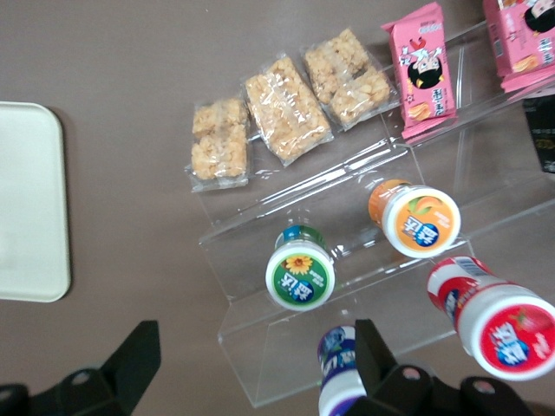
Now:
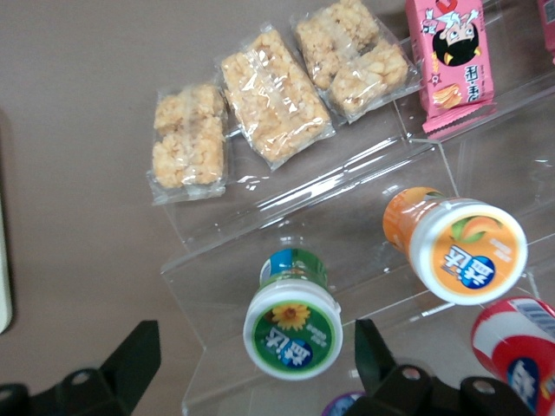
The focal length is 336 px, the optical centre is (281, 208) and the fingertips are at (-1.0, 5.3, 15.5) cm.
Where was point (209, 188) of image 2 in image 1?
[235, 179]
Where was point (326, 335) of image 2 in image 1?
[323, 278]
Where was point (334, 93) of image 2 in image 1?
[333, 107]
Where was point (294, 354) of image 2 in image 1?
[301, 291]
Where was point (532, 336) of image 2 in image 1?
[461, 277]
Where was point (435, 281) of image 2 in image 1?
[398, 241]
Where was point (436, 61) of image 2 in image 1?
[410, 85]
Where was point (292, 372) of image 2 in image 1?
[299, 305]
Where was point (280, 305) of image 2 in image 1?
[291, 256]
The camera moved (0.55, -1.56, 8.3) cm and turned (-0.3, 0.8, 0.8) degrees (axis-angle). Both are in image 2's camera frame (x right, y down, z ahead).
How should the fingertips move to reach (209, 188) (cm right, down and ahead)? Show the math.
Same point in image 1: (235, 179)
Lens distortion: small
Without the rotation = (235, 179) rotated by (0.3, -0.8, -0.8) degrees = (230, 178)
Shift in x = 230 − 209 = 21 px
Pixels from centre = 230 − 281 = -51 px
Depth = (focal length × move right − pixels from centre × move ahead) ÷ shift = (336 × 0.55 − (-51) × 8.3) ÷ 21 = (184.8 − (-423.3)) ÷ 21 = 608.1 ÷ 21 = 29.0 cm
Right of the camera = (x − centre x) × depth ÷ focal length = (209 − 281) × 29.0 ÷ 336 = -6.2 cm
Down from the camera = (y − centre y) × depth ÷ focal length = (188 − 208) × 29.0 ÷ 336 = -1.7 cm
Offset = (right, down, depth) − fingertips = (-6.2, -1.7, 29.0) − (-1.0, 5.3, 15.5) = (-5.2, -7.0, 13.5) cm
Would closing now pinch that exact spot? no
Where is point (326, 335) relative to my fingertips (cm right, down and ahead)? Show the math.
Same point in image 1: (323, 278)
Lens distortion: small
Without the rotation = (323, 278) rotated by (0.3, -0.8, -0.8) degrees = (319, 275)
Shift in y = 275 − 335 = -60 px
Pixels from centre = 275 − 208 = 67 px
Depth = (focal length × move down − pixels from centre × move ahead) ÷ shift = (336 × (-1.56) − 67 × 8.3) ÷ (-60) = (-524.16 − 556.1) ÷ (-60) = -1080.26 ÷ (-60) = 18.0 cm
Right of the camera = (x − centre x) × depth ÷ focal length = (326 − 281) × 18.0 ÷ 336 = 2.4 cm
Down from the camera = (y − centre y) × depth ÷ focal length = (335 − 208) × 18.0 ÷ 336 = 6.8 cm
Offset = (right, down, depth) − fingertips = (2.4, 6.8, 18.0) − (-1.0, 5.3, 15.5) = (3.4, 1.5, 2.5) cm
Would closing now pinch that exact spot? no
